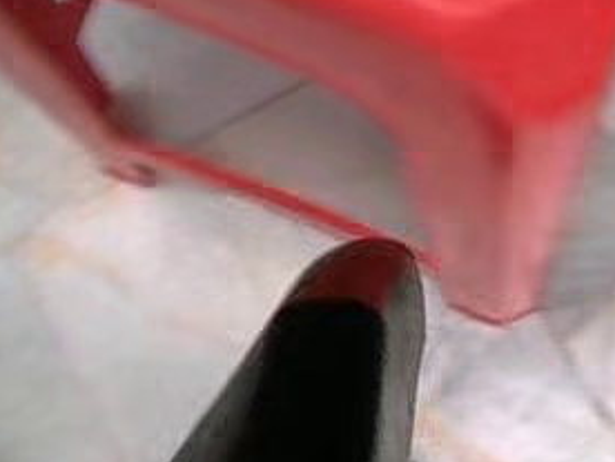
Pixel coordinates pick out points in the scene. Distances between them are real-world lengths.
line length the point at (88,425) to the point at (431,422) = 24.3 cm.
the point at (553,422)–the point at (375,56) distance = 45.9 cm.
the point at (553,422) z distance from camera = 61.3 cm.
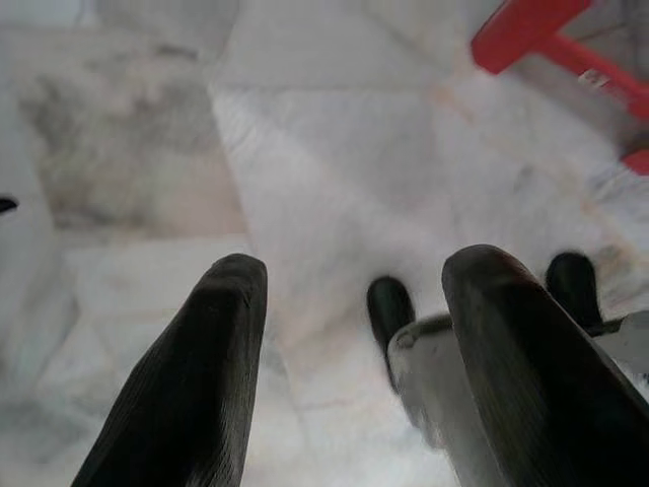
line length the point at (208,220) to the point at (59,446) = 46.0 cm.
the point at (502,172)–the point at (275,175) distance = 35.2 cm.
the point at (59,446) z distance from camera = 69.0 cm.
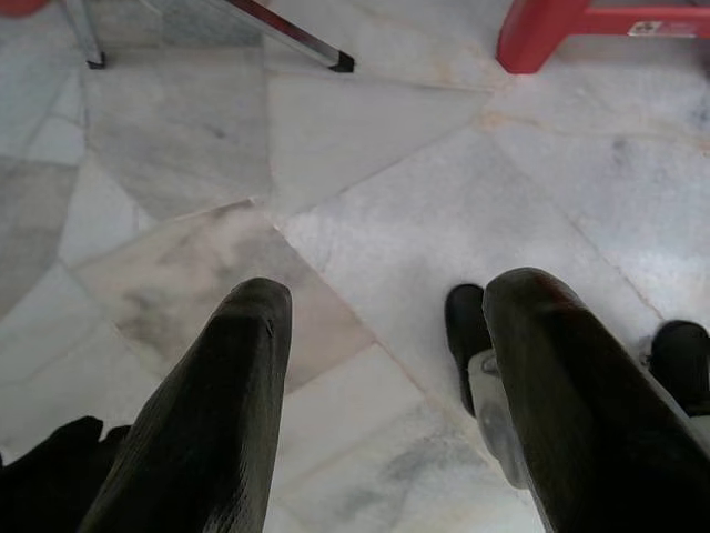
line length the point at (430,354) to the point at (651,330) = 31.1 cm.
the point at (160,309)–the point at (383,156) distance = 42.6 cm.
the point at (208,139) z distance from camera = 70.8 cm.
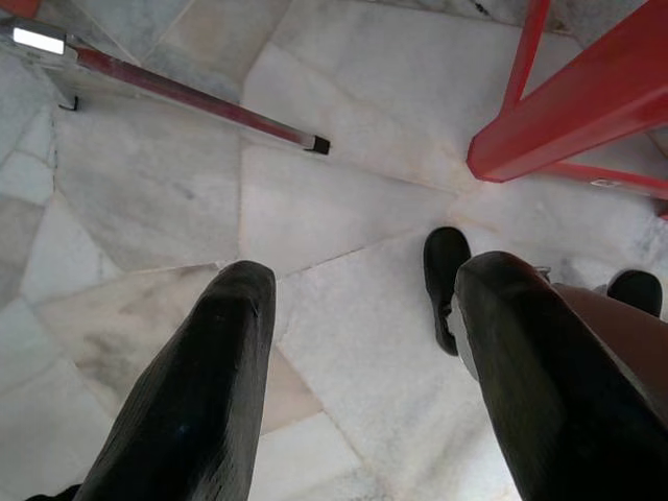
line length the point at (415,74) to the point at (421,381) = 47.0 cm.
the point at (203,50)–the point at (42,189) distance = 35.4 cm.
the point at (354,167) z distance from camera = 65.0 cm.
